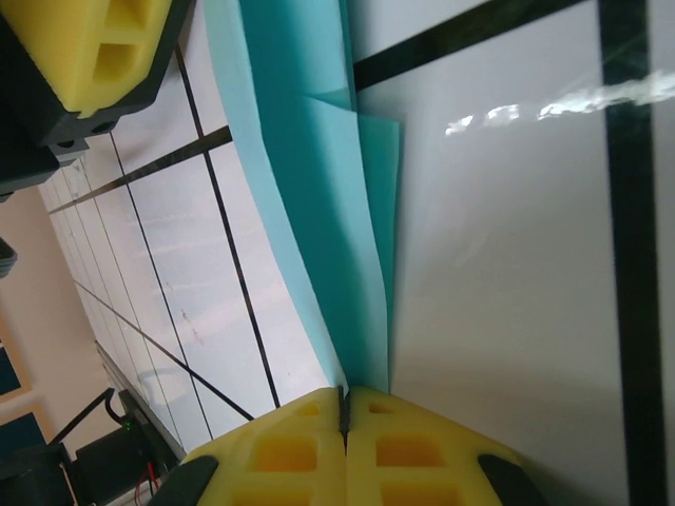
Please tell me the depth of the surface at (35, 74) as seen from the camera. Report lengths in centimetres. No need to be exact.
9 cm.
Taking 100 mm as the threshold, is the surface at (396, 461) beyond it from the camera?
Nope.
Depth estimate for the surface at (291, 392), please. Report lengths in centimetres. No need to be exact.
12 cm.
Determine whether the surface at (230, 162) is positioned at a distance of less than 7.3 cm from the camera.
Nope.
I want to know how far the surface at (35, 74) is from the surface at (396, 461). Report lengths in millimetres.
105 mm.
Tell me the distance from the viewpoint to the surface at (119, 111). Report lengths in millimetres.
97 mm.
